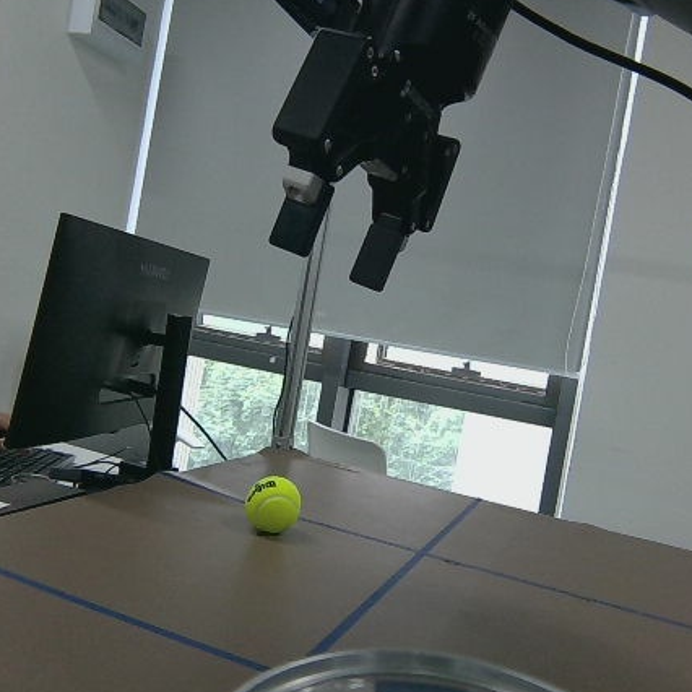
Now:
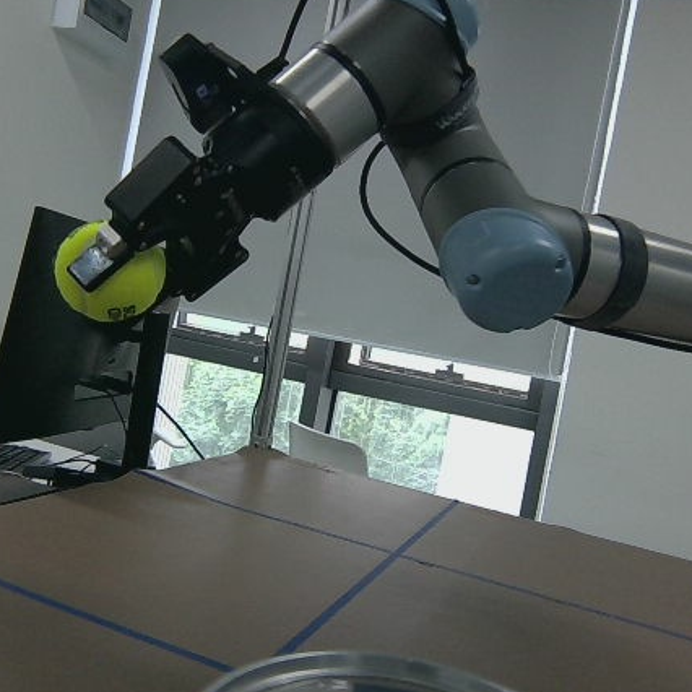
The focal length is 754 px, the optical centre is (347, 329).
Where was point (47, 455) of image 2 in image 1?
[72, 458]
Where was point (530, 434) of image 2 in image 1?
[548, 431]
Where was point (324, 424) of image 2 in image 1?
[341, 423]
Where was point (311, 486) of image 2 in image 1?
[333, 486]
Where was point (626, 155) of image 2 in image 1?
[641, 150]
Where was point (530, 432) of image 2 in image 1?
[548, 429]
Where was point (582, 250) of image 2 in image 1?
moved
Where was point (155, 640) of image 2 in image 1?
[190, 640]
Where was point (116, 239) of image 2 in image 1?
moved
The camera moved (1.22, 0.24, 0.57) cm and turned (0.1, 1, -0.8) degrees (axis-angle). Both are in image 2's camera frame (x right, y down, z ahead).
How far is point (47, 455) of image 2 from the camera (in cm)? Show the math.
In image 1: (72, 458)
Lens distortion: small
Corrected for the turn = (72, 458) rotated by (-0.1, -1, 0.8) degrees = (55, 456)
Disparity in x = 55 - 47 = 8 px, too small to triangulate
Depth ≈ 142.0 cm
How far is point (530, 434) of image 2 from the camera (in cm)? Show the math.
In image 1: (548, 431)
Lens distortion: small
Corrected for the turn = (548, 431) rotated by (-0.1, -1, 0.8) degrees = (533, 435)
Disparity in x = 533 - 530 = 3 px, too small to triangulate
Depth ≈ 264.8 cm
